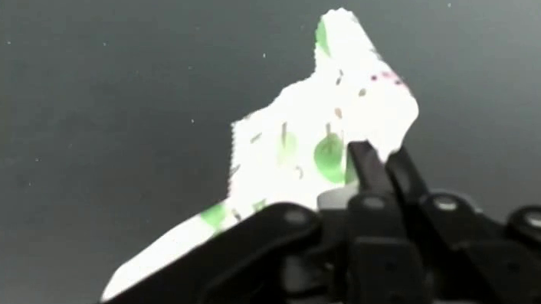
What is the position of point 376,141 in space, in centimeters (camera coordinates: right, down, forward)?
(3.1, -0.3, 16.4)

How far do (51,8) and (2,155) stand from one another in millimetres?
119

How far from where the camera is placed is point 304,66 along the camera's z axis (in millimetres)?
405

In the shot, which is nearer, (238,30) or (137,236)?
(238,30)

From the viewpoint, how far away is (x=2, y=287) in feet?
1.53

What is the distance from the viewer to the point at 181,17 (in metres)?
0.39

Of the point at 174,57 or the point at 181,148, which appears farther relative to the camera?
the point at 181,148

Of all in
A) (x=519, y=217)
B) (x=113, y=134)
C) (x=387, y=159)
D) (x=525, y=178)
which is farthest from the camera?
(x=525, y=178)

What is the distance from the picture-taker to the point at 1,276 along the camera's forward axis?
18.15 inches

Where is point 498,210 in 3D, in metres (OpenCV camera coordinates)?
(0.185, 0.047, 0.457)

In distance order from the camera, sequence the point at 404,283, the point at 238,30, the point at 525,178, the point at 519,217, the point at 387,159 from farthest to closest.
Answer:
1. the point at 525,178
2. the point at 238,30
3. the point at 387,159
4. the point at 519,217
5. the point at 404,283

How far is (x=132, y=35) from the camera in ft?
1.28

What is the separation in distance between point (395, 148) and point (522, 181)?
0.33 meters

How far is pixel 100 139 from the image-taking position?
42.0 cm

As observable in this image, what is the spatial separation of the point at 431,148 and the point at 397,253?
348mm

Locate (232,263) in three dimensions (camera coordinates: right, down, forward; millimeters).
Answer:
(-7, 20, 105)

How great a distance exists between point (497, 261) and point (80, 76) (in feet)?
1.17

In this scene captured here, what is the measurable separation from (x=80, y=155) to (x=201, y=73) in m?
0.11

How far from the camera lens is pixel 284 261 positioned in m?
0.11

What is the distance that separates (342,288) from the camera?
0.414ft

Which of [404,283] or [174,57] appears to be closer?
[404,283]

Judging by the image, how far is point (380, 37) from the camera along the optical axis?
1.309 feet

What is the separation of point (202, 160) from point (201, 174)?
0.01 metres
